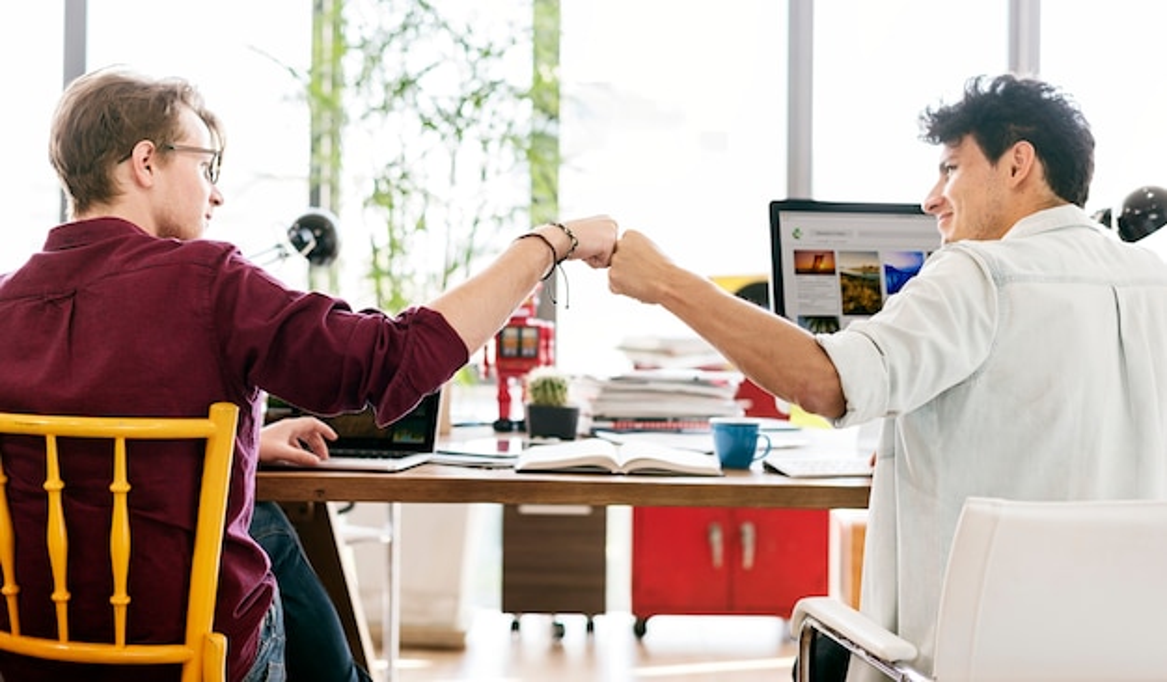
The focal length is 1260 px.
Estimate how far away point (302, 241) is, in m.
2.977
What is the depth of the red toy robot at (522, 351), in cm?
293.4
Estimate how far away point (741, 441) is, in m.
2.164
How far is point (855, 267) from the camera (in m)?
2.658
